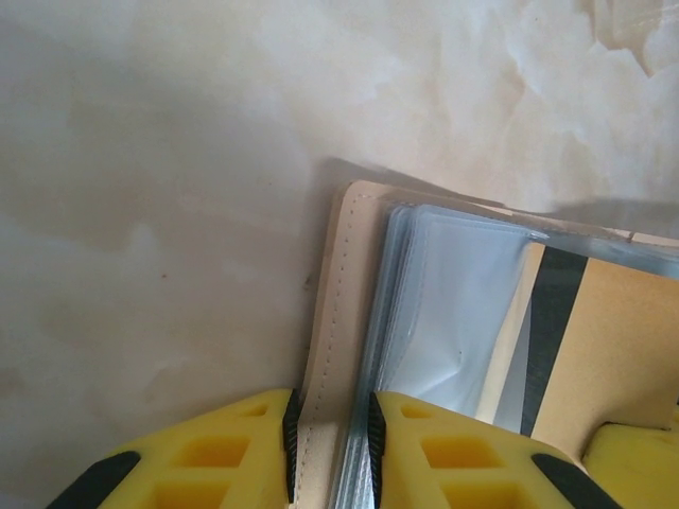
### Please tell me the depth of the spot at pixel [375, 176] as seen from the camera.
From the viewpoint of this photo, the spot at pixel [375, 176] is 95 millimeters away.

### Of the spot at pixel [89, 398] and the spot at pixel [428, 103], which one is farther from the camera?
Checking the spot at pixel [428, 103] against the spot at pixel [89, 398], the farther from the camera turns out to be the spot at pixel [428, 103].

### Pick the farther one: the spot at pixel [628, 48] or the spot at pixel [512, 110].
Of the spot at pixel [628, 48] and the spot at pixel [512, 110], the one with the larger depth is the spot at pixel [628, 48].

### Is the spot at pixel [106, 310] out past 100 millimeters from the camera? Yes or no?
no

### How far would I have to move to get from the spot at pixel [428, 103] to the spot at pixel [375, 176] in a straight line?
The distance separating the spot at pixel [428, 103] and the spot at pixel [375, 176] is roughly 22 millimeters.

